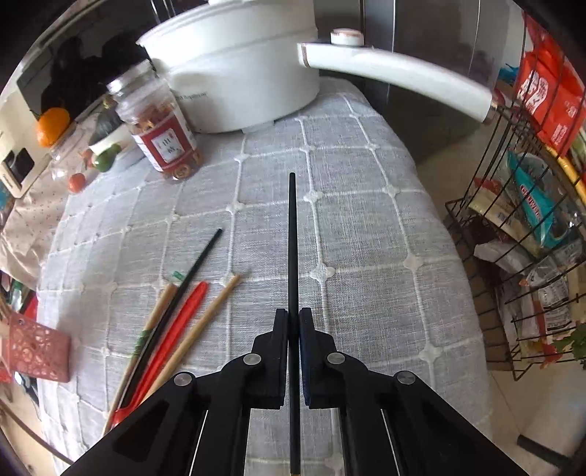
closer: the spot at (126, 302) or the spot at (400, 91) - The spot at (126, 302).
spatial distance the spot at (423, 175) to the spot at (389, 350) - 0.61 m.
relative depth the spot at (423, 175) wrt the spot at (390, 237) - 0.39 m.
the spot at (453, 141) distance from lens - 0.60 m.
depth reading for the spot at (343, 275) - 0.16 m.
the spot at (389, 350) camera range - 0.13 m.
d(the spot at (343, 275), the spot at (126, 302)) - 0.20 m.
